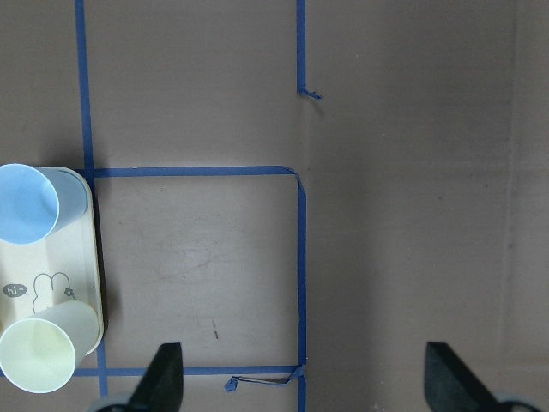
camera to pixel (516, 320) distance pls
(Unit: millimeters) 474 mm
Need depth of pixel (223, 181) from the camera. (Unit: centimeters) 45.2 cm
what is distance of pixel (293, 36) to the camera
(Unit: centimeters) 43.3 cm
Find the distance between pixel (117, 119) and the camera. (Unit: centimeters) 44.3 cm
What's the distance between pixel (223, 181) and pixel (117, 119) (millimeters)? 136 mm
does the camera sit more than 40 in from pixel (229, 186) Nope
